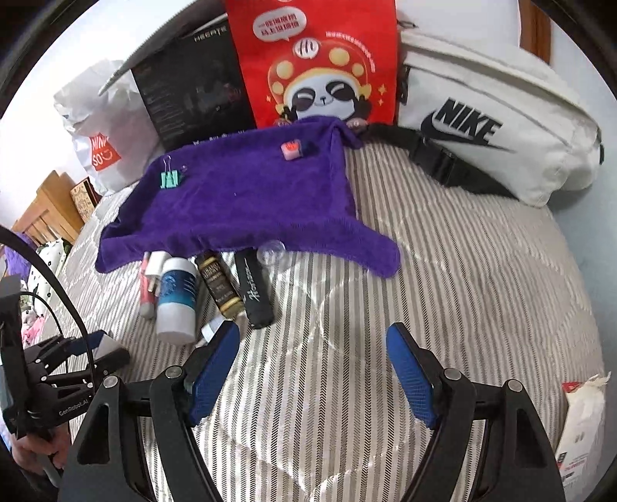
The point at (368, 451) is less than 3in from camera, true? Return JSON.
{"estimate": false}
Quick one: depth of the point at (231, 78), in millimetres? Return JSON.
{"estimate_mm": 275}
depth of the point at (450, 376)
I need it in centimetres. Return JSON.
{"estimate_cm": 6.6}
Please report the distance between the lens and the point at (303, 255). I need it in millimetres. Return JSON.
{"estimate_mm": 221}
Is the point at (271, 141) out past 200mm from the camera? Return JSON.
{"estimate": true}
